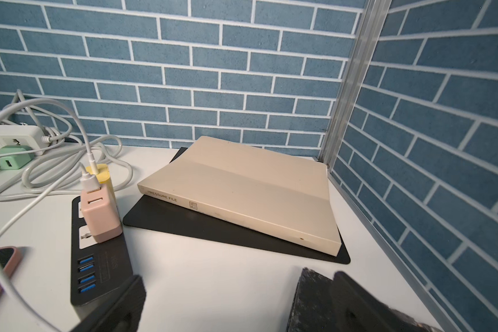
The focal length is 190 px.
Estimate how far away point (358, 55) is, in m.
0.41
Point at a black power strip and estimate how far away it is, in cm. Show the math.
Pixel: (101, 263)
Edge pixels: (71, 257), (129, 258)
Span in the image = sqrt((129 - 71)**2 + (258 - 257)**2) = 58 px
Real span ~ 5.9 cm
Distance from the camera = focal length * real span / span in the image = 190 * 5.9 / 58 = 19.3 cm
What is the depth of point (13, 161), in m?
0.36
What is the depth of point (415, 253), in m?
0.31
